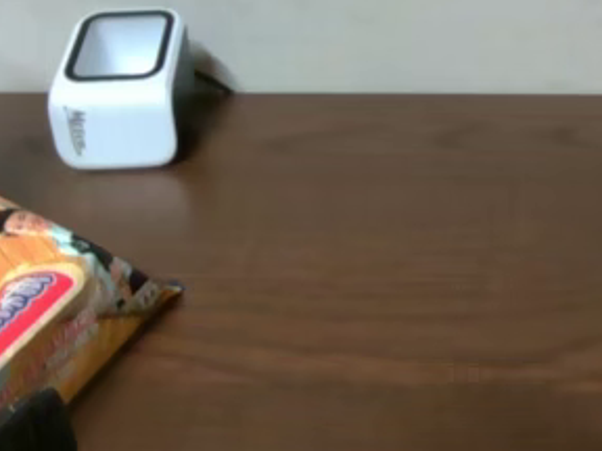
between pixel (155,328) and pixel (573,76) which is further from camera
Tell me briefly.
=> My answer is pixel (573,76).
I need to know which is nearer the camera, pixel (116,389) or pixel (446,437). Tell me briefly.
=> That's pixel (446,437).
Say the depth of pixel (28,21). Tell me briefly.
=> Looks like 627 millimetres.
Pixel (116,389) and pixel (28,21): distance? Tell me briefly.
=> About 414 millimetres apart.
Could you work out the distance between pixel (19,155) and pixel (446,437)? Tell me briefly.
=> I'd say 412 millimetres.
Kindly provide the distance between pixel (155,328) and pixel (573,76). Tell me briefly.
=> I'd say 403 millimetres.
What's the range from the camera to pixel (19,155)? Tell me briefly.
=> Looks like 558 millimetres.
